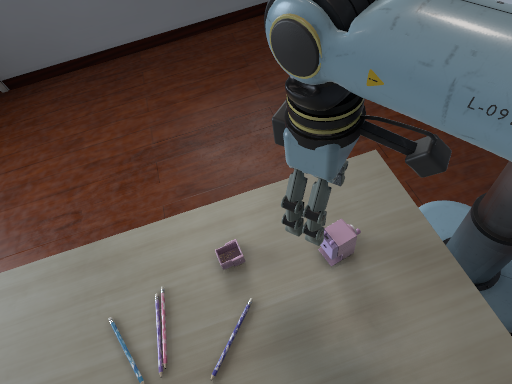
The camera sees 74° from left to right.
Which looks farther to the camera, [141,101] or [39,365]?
[141,101]

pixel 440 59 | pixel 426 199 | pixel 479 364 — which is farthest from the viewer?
pixel 426 199

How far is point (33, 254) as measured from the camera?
174.3 centimetres

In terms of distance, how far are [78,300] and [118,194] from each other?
4.130ft

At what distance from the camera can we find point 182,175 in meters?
1.91

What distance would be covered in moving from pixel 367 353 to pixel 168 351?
36.2 cm

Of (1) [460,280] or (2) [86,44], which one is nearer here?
(1) [460,280]

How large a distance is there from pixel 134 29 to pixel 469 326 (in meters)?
2.87

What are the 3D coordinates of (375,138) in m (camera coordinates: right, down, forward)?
(0.099, -0.044, 0.280)

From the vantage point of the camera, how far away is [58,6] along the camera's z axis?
93.90 inches

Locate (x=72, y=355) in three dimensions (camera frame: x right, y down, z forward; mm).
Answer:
(-357, 318, 657)

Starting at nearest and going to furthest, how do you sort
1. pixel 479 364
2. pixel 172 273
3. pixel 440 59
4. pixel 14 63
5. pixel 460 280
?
pixel 440 59
pixel 479 364
pixel 460 280
pixel 172 273
pixel 14 63

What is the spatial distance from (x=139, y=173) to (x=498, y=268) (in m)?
1.73

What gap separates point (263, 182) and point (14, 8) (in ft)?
7.06

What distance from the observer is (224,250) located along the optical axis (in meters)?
0.73

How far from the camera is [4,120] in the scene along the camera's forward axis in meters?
2.48

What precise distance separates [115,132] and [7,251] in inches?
36.05

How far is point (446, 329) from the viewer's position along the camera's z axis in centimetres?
58.9

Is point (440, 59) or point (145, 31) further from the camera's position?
point (145, 31)

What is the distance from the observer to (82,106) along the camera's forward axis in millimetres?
2442

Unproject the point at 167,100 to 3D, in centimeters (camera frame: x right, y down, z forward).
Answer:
(-61.3, -63.4, 233.7)

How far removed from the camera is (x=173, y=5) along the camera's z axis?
8.505 ft

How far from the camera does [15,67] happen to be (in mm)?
2608
